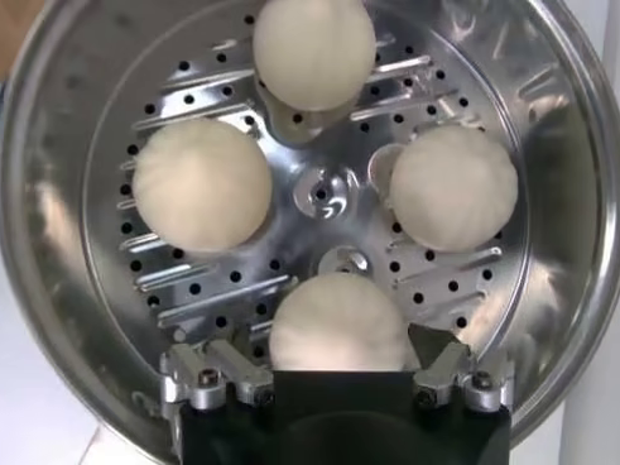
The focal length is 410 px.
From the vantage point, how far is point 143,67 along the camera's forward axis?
0.254 m

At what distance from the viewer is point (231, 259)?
0.815ft

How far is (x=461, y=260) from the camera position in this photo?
0.844 feet

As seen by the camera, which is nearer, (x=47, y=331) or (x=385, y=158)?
(x=47, y=331)

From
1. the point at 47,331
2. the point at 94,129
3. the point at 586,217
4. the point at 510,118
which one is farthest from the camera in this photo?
the point at 510,118

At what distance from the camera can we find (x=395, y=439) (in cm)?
12.8

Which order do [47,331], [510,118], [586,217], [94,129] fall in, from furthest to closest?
1. [510,118]
2. [94,129]
3. [586,217]
4. [47,331]

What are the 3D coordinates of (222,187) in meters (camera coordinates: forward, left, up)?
(0.217, 0.046, 0.023)

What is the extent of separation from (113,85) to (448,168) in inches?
7.83

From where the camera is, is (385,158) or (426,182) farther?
(385,158)

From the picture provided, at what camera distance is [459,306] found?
0.828 feet

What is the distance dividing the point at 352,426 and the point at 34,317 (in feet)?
0.435

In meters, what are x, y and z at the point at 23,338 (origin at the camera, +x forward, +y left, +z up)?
(0.360, 0.251, -0.092)

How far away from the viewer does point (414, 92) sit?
27.3 cm

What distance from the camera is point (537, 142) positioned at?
24.5 cm

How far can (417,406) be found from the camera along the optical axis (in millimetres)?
148

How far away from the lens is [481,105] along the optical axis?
273 mm

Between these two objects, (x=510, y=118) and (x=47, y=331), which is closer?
(x=47, y=331)

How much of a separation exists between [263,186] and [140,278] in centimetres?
9.0

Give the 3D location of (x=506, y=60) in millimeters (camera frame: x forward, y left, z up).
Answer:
(248, -119, 104)

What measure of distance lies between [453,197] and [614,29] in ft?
1.482

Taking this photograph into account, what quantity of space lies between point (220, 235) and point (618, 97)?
1.587 ft

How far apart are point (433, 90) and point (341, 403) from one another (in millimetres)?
213
